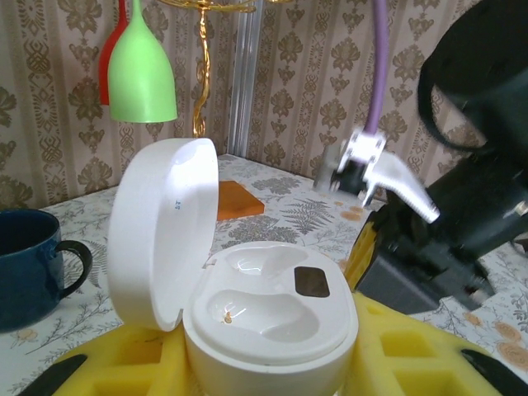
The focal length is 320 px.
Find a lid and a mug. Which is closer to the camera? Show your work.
Lid: at (182, 173), depth: about 8.6 cm
Mug: at (26, 234), depth: about 32.7 cm
Comparison: 8.6 < 32.7
Closer to the camera: lid
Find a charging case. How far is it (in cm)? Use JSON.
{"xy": [265, 308], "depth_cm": 7.0}
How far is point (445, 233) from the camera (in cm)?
20.0
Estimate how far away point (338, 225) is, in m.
0.584
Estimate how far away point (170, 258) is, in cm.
7.7
